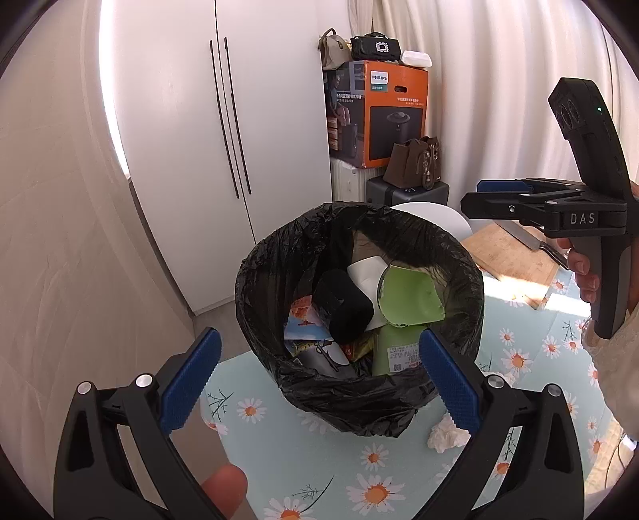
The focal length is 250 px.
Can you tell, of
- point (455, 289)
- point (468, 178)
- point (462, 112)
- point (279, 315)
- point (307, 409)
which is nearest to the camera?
point (307, 409)

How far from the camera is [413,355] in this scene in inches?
9.58

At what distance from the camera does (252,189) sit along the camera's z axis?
1.15 metres

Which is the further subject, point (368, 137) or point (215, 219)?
point (215, 219)

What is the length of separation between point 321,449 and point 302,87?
129.0 centimetres

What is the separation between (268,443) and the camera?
24.9cm

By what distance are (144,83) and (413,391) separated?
3.976 feet

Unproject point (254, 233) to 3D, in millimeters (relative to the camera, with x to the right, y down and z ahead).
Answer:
(-342, -145, 1282)

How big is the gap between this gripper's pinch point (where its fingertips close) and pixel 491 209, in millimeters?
136

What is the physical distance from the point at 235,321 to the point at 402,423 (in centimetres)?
130.4

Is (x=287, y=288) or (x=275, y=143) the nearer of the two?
(x=287, y=288)

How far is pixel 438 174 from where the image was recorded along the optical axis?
42.18 inches

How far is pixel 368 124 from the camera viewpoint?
3.141 feet

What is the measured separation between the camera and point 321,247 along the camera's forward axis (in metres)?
0.33

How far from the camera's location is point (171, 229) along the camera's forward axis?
3.370 ft

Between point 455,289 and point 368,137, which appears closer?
point 455,289

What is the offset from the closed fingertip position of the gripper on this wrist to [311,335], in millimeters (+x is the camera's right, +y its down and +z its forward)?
(-8, 60, 172)

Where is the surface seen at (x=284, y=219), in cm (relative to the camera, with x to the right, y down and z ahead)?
(-18.4, -22.1, 132.9)

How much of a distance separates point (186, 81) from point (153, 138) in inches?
10.92

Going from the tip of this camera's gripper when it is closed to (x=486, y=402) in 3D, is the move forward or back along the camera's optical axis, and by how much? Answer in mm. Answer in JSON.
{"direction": "back", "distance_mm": 74}

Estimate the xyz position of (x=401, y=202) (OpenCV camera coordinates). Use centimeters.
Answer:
(36.7, -25.6, 102.5)

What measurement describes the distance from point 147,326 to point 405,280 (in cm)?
71.8

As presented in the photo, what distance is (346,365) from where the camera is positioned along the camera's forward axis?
264 mm

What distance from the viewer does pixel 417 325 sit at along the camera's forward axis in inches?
10.33

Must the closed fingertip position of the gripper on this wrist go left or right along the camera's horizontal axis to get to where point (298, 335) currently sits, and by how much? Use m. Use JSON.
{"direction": "left", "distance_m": 0.026}

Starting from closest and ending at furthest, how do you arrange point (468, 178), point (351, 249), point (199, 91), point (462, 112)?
point (351, 249)
point (199, 91)
point (462, 112)
point (468, 178)

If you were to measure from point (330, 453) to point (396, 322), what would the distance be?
7.30 inches
